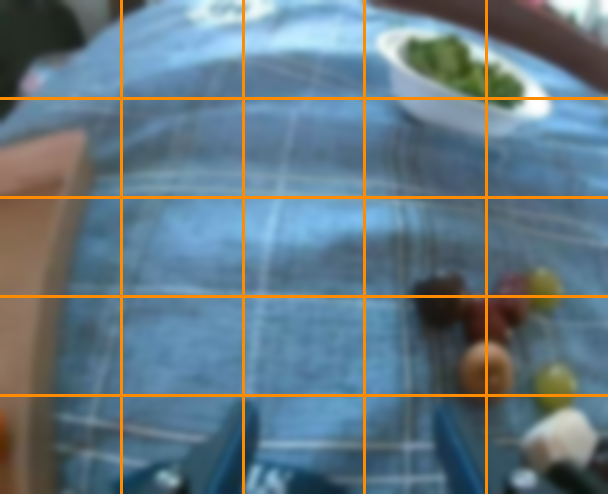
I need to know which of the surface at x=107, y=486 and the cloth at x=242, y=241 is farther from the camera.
the cloth at x=242, y=241
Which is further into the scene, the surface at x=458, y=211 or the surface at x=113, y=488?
the surface at x=458, y=211
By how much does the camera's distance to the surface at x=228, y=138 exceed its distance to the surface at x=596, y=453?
about 0.130m
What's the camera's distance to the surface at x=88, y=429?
about 0.128m
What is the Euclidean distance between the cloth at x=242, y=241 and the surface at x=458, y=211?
about 0.131m
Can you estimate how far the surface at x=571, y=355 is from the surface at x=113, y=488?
about 0.242m
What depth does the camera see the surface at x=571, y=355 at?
about 0.160m
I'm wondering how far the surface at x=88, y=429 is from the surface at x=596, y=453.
about 0.237m
